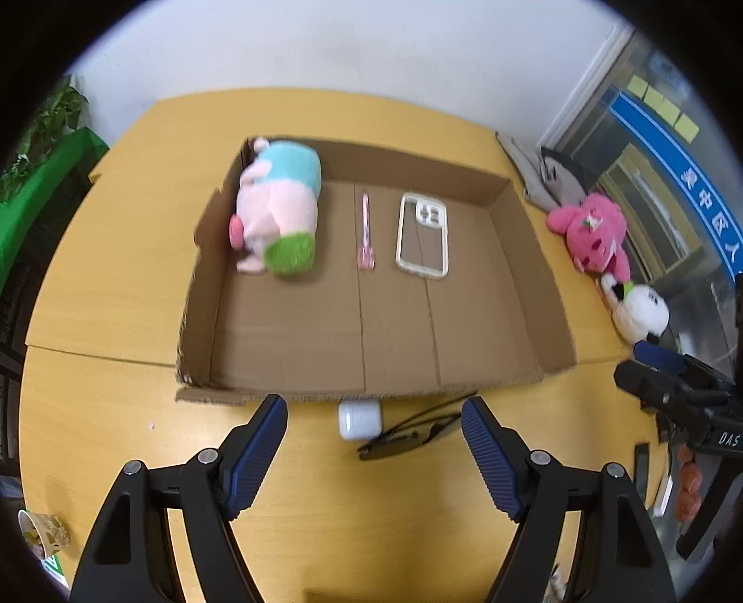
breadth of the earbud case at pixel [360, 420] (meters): 0.05
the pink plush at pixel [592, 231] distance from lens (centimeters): 44
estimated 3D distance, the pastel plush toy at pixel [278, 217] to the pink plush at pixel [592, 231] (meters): 0.58
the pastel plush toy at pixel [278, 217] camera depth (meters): 0.27
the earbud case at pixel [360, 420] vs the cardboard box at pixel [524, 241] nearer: earbud case
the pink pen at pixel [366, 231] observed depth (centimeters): 39
